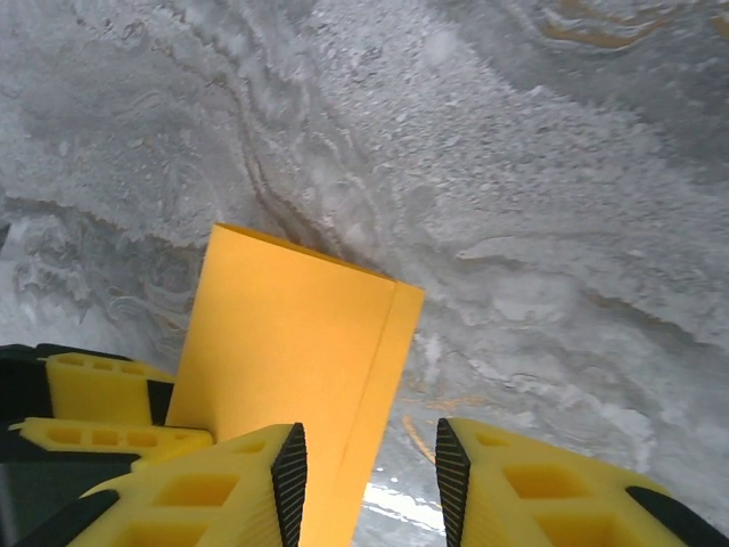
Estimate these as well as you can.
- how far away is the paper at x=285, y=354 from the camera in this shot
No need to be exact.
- 17cm.
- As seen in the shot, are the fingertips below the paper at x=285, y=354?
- Yes.
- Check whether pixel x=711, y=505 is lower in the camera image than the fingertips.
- Yes.
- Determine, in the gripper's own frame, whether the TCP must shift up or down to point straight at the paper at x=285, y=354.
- Down.
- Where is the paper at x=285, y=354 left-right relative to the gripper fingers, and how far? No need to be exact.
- 3cm left.
